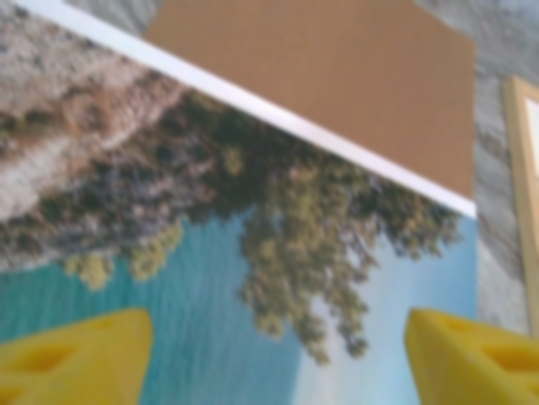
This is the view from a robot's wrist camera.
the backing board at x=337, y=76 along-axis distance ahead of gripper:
233 millimetres
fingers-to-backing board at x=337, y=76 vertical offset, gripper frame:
Up 48 millimetres
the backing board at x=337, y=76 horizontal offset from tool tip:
Right 50 millimetres
